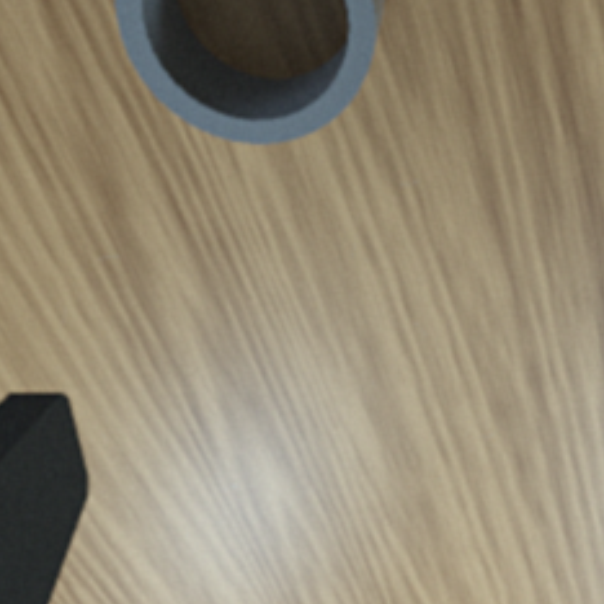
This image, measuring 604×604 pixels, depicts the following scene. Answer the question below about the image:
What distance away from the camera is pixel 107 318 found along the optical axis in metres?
0.524

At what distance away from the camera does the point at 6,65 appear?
46.1 cm

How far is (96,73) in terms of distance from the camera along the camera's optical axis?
1.498 feet

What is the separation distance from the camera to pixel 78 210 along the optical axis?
19.42 inches

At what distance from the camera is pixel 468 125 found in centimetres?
44.3

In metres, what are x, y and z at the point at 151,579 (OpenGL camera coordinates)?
(-0.090, -0.169, -0.622)

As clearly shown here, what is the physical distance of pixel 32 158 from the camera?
0.483 meters

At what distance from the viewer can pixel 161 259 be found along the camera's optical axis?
19.73 inches

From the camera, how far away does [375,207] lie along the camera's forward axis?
47.0 centimetres

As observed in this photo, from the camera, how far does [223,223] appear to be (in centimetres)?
48.6
